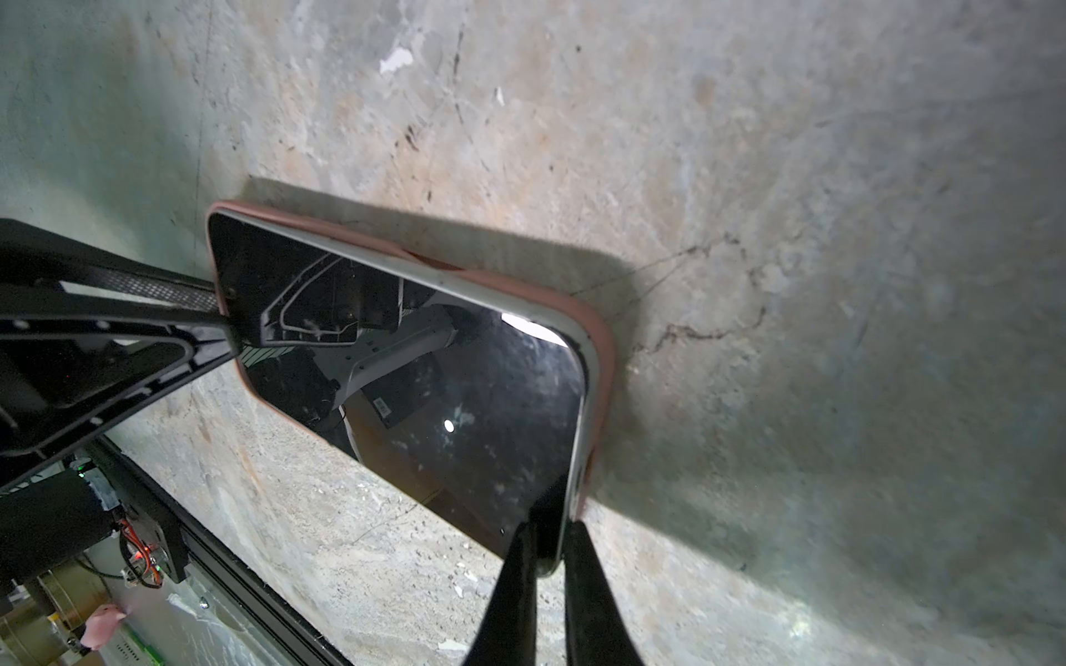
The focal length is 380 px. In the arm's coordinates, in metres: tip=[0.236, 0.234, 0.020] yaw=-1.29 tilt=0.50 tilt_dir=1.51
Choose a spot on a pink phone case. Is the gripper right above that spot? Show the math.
Pink phone case: pixel (606, 356)
Spot straight below the gripper: (568, 500)
Error right in the image: about 0.011 m
Error up in the image: about 0.044 m
Image right, in the arm's axes = (cos(yaw), sin(yaw)) = (cos(-1.29), sin(-1.29)) = (0.277, -0.961)
Image up, in the arm's axes = (-sin(yaw), cos(yaw)) = (0.961, 0.277)
Move = error right * image right + error up * image up = 0.011 * (0.277, -0.961) + 0.044 * (0.961, 0.277) = (0.045, 0.002) m
New position = tip + move = (0.236, 0.234) + (0.045, 0.002) = (0.281, 0.236) m
Distance to move = sqrt(0.045^2 + 0.002^2) = 0.045 m
Lined up (within 0.02 m)? 0.045 >= 0.02, so no
